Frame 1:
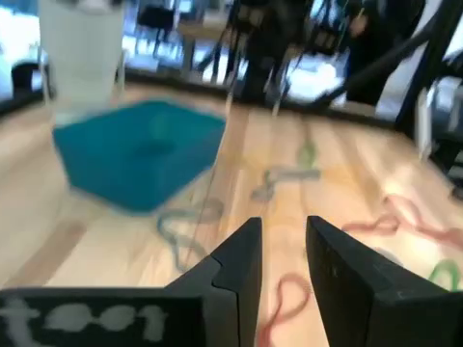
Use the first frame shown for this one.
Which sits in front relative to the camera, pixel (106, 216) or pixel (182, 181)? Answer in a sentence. Between pixel (106, 216) and pixel (182, 181), the one that comes first in depth is pixel (106, 216).
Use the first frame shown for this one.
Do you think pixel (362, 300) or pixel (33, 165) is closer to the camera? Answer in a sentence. Between pixel (362, 300) and pixel (33, 165), the one more in the foreground is pixel (362, 300).
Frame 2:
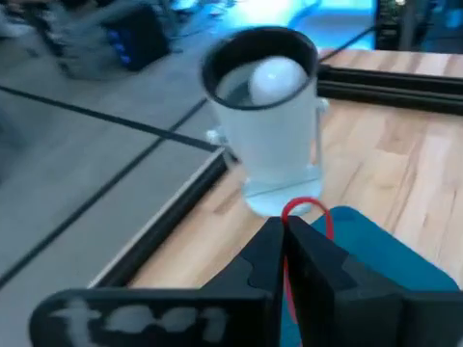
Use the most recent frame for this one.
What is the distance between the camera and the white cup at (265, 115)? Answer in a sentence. The distance between the lens and the white cup at (265, 115) is 0.258 m.
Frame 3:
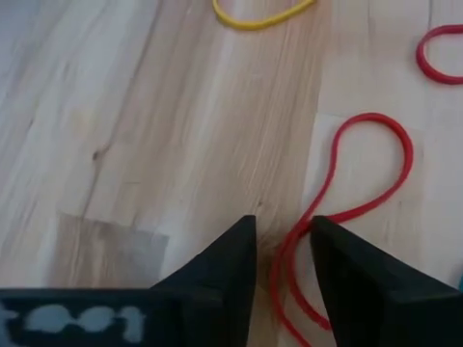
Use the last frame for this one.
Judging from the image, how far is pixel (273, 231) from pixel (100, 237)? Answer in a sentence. The distance separating pixel (273, 231) and pixel (100, 237) is roughly 0.057 m.
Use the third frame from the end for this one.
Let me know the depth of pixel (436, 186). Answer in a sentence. Seen from the camera, pixel (436, 186) lies at a depth of 0.495 m.
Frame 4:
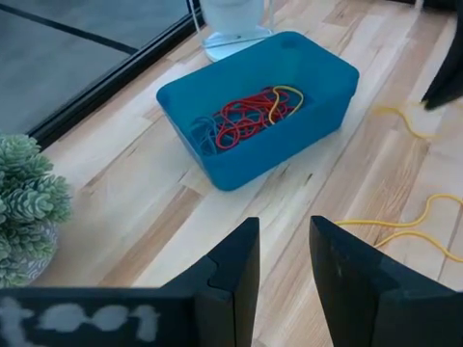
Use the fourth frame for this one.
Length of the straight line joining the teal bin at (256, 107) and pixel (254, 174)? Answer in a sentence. Between the teal bin at (256, 107) and pixel (254, 174), the distance is 0.104 m.
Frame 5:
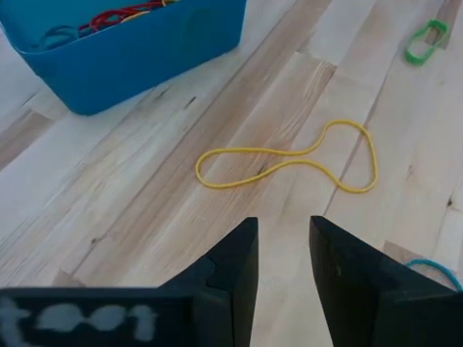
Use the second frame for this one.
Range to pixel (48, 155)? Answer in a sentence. The camera sees pixel (48, 155) at a depth of 2.497 m.
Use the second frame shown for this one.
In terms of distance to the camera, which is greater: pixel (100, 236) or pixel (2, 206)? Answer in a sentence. Depth comparison of pixel (100, 236) and pixel (2, 206): the farther is pixel (2, 206).
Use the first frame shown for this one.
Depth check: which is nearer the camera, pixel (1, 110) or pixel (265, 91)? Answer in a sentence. Depth-wise, of pixel (1, 110) and pixel (265, 91), the nearer is pixel (1, 110).
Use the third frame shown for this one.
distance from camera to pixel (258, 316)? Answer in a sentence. The estimated depth of pixel (258, 316) from the camera is 0.097 m.
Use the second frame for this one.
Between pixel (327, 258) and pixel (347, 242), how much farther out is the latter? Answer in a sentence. Relative to the camera, pixel (347, 242) is deeper than pixel (327, 258) by 0.234 m.
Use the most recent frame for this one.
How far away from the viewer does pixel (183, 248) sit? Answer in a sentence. The z-distance from the camera to pixel (183, 248) is 0.203 m.
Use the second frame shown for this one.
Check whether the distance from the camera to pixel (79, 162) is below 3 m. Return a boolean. True
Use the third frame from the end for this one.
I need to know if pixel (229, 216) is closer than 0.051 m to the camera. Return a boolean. False
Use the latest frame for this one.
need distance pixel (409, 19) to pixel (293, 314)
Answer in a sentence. The distance of pixel (409, 19) from pixel (293, 314) is about 0.330 m.
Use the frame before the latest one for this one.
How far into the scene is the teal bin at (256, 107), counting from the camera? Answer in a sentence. By my estimate, the teal bin at (256, 107) is 0.383 m from the camera.
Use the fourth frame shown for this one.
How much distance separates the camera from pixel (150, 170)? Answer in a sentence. Looking through the camera, pixel (150, 170) is about 0.364 m away.
